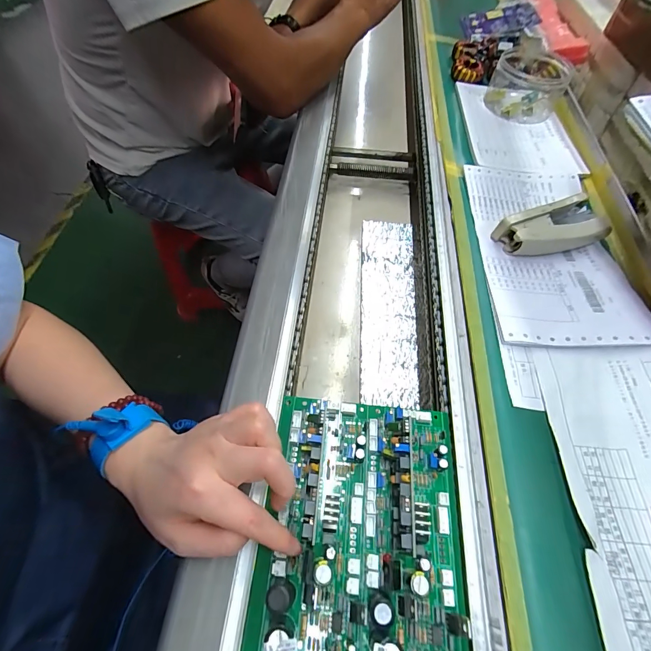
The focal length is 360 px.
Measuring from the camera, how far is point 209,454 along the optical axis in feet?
0.75

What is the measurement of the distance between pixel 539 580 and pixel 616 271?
29.4 centimetres

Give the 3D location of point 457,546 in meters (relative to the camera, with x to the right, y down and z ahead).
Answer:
(0.089, 0.148, 0.253)

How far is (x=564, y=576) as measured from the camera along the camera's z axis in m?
0.24

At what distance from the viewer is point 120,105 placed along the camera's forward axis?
58.4 cm

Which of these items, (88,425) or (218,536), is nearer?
(218,536)

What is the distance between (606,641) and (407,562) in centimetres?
11.6

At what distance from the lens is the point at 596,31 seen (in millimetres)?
584

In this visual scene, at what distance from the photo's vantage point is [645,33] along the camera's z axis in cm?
47.6

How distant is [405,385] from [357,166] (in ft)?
1.16

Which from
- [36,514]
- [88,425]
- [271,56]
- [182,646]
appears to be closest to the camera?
[182,646]

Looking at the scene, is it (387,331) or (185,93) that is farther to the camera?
(185,93)

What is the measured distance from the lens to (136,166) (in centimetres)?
67.5

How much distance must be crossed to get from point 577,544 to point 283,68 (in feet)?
1.83

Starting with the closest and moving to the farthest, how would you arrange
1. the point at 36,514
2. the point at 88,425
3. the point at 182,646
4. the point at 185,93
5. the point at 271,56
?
the point at 182,646 → the point at 88,425 → the point at 36,514 → the point at 271,56 → the point at 185,93

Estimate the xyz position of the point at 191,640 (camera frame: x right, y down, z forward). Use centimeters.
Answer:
(-7.8, 18.1, 22.1)

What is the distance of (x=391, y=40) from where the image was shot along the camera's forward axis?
656 millimetres

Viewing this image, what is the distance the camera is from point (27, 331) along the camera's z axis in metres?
0.32

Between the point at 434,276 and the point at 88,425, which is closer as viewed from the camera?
the point at 88,425

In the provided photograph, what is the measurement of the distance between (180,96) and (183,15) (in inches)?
8.78

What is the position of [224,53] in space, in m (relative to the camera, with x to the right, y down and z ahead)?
(-0.121, -0.328, 0.412)

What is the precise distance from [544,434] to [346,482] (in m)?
0.15

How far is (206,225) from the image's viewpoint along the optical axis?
0.68m
